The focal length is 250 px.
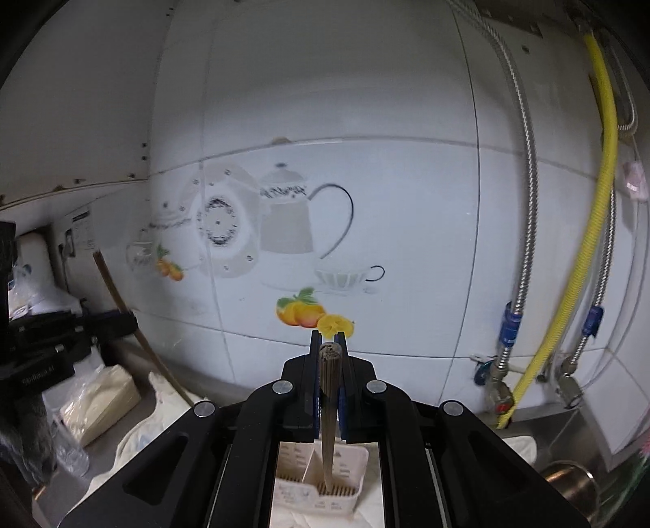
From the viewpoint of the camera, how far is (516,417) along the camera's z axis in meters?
0.256

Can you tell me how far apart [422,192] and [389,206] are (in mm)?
37

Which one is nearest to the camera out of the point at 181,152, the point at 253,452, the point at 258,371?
the point at 253,452

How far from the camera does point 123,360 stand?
468 millimetres

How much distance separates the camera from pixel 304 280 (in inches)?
11.47

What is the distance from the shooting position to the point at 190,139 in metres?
0.269

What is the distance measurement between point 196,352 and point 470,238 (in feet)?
1.481

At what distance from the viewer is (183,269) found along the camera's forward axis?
0.338m

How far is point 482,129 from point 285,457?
466 mm

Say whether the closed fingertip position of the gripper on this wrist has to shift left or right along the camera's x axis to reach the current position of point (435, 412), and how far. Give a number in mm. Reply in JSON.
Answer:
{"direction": "right", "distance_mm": 36}

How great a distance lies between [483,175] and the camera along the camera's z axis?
0.668 feet

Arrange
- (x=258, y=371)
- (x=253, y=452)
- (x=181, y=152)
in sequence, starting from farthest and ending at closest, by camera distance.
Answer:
(x=258, y=371) > (x=181, y=152) > (x=253, y=452)

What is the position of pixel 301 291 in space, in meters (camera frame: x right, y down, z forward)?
(-0.027, 0.018, 0.297)

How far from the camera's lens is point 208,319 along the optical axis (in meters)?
0.355

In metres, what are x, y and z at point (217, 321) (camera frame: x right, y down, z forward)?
(-0.161, 0.068, 0.351)

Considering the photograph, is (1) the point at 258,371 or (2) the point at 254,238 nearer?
(2) the point at 254,238

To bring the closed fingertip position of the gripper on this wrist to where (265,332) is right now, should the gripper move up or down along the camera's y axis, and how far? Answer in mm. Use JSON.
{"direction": "down", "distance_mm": 40}

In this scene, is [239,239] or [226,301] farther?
[226,301]

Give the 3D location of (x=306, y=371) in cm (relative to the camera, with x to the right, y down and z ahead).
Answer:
(-0.7, 3.5, 8.8)

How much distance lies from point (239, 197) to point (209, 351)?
0.262 meters

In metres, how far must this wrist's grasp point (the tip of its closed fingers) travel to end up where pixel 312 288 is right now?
0.165

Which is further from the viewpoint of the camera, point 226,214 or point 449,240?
point 226,214

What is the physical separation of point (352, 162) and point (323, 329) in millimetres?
198

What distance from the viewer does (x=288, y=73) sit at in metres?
0.217

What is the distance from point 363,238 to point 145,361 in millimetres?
514

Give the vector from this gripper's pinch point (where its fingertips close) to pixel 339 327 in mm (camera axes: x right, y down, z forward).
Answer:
(17, 26, 171)

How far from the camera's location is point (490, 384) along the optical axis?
23.0 centimetres
